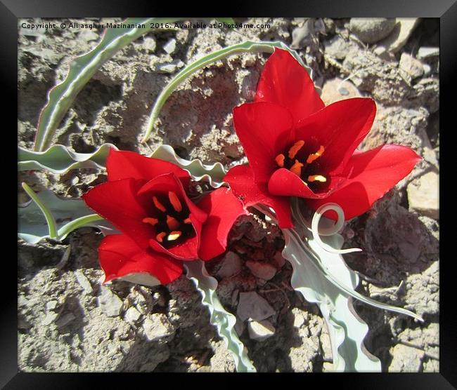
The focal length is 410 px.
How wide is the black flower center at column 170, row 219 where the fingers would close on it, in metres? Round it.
0.02 m

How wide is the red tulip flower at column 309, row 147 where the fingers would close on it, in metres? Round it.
0.07 m

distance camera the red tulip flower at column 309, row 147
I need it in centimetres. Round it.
17 cm

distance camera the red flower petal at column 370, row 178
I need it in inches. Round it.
6 in

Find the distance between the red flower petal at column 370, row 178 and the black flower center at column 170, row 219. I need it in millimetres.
81 mm

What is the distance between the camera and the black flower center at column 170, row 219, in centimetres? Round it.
17 cm

